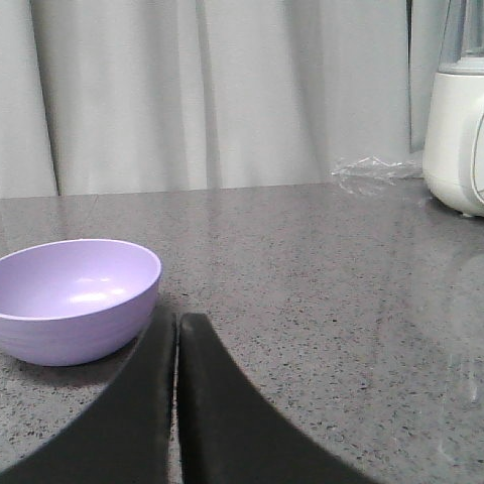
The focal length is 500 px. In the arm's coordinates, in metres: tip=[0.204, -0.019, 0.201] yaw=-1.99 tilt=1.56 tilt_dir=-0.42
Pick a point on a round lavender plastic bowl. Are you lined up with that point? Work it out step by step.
Round lavender plastic bowl: pixel (66, 297)
Spot straight below the gripper: below the image
Gap right in the image ≈ -0.091 m
Gap up in the image ≈ 0.255 m
Image right, in the arm's axes = (cos(yaw), sin(yaw)) = (cos(-1.99), sin(-1.99)) = (-0.407, -0.913)
Image up, in the arm's axes = (-sin(yaw), cos(yaw)) = (0.913, -0.407)
Move = gap right × image right + gap up × image up = -0.091 × (-0.407, -0.913) + 0.255 × (0.913, -0.407) = (0.270, -0.021) m
Goal = tip + move = (0.204, -0.019) + (0.270, -0.021) = (0.474, -0.040) m
Length of the move = √(0.270² + (-0.021)²) = 0.271 m
Lined up (within 0.02 m)? 0.271 ≥ 0.02, so no
